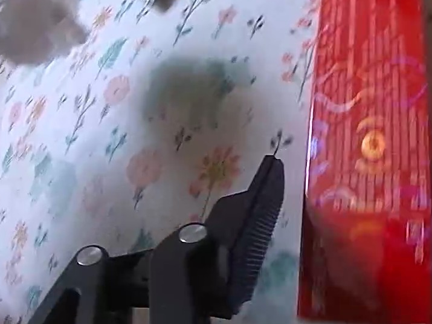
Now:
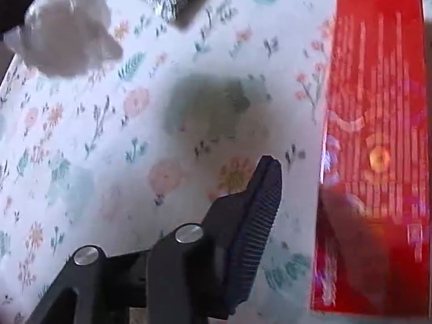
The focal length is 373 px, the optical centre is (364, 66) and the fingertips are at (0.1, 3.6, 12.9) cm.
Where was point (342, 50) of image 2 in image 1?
[331, 25]
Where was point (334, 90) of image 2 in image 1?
[322, 70]
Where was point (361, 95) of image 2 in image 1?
[352, 73]
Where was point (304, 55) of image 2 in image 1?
[290, 34]
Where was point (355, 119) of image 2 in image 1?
[345, 101]
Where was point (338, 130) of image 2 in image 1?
[326, 113]
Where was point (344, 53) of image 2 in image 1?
[332, 28]
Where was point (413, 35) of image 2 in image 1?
[409, 6]
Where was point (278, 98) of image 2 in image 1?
[262, 81]
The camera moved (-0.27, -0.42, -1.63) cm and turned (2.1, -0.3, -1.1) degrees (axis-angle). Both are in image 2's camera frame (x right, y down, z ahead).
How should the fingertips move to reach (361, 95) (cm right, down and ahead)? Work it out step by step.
Same point in image 1: (352, 73)
Lens distortion: too large to triangulate
Depth: about 14.3 cm
Right of the camera = (x - centre x) * depth / focal length = (361 - 364) * 14.3 / 373 = -0.1 cm
Down from the camera = (y - centre y) * depth / focal length = (95 - 66) * 14.3 / 373 = 1.1 cm
From the fingertips = (right, down, depth) - fingertips = (-0.1, 1.1, 14.3) - (0.1, 3.6, 12.9) = (-0.2, -2.5, 1.4) cm
Between the fingers? no
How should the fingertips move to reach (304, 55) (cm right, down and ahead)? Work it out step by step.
Same point in image 1: (290, 34)
Lens distortion: small
With the camera's turn undone = (290, 34) rotated by (-2.1, 0.3, 1.1) degrees = (293, 46)
Shift in x = 293 - 304 = -11 px
Pixels from centre = 293 - 364 = -71 px
Depth = (focal length * move right - pixels from centre * move ahead) / shift = (373 * (-0.27) - (-71) * (-1.63)) / (-11) = (-100.71 - 115.73) / (-11) = -216.44 / (-11) = 19.7 cm
Right of the camera = (x - centre x) * depth / focal length = (304 - 364) * 19.7 / 373 = -3.2 cm
Down from the camera = (y - centre y) * depth / focal length = (55 - 66) * 19.7 / 373 = -0.6 cm
From the fingertips = (right, down, depth) - fingertips = (-3.2, -0.6, 19.7) - (0.1, 3.6, 12.9) = (-3.3, -4.2, 6.8) cm
Between the fingers? no
